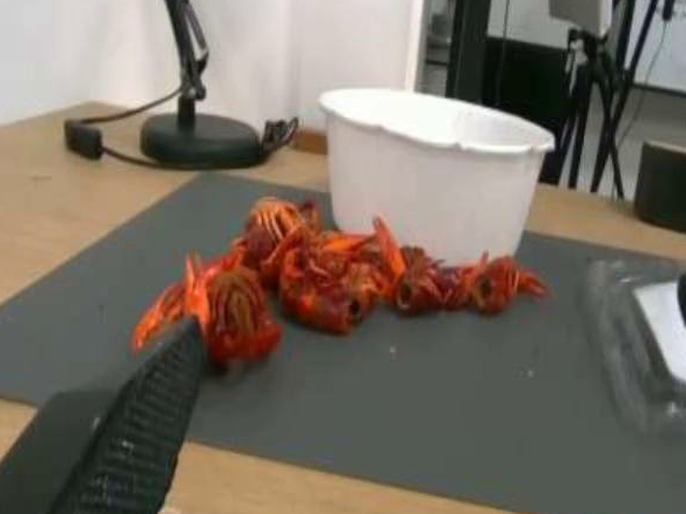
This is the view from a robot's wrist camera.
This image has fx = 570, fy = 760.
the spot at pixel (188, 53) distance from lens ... 70.9 cm
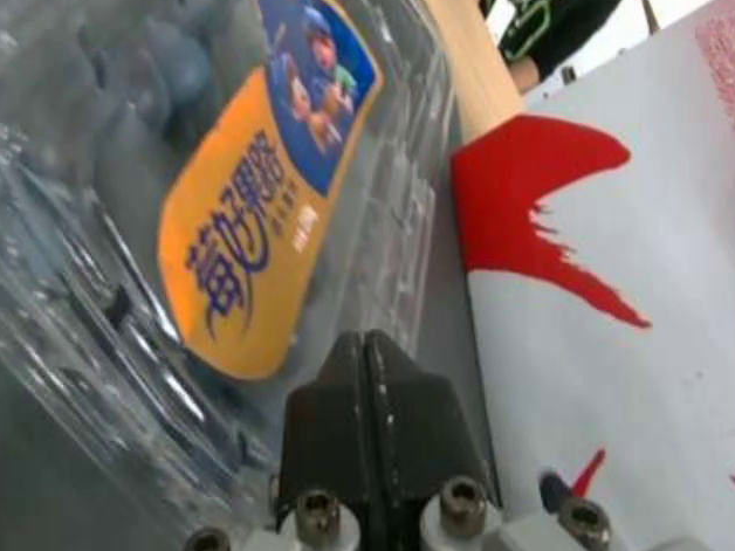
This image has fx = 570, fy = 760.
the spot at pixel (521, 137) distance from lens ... 34.8 cm
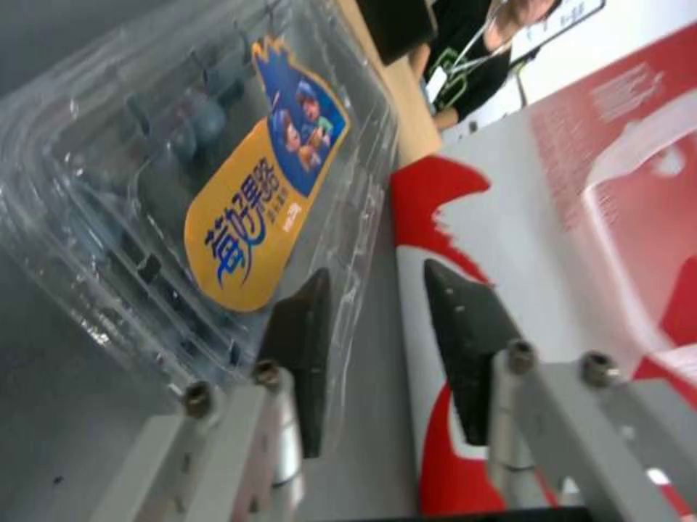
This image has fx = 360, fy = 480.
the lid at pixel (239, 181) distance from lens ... 17.4 cm
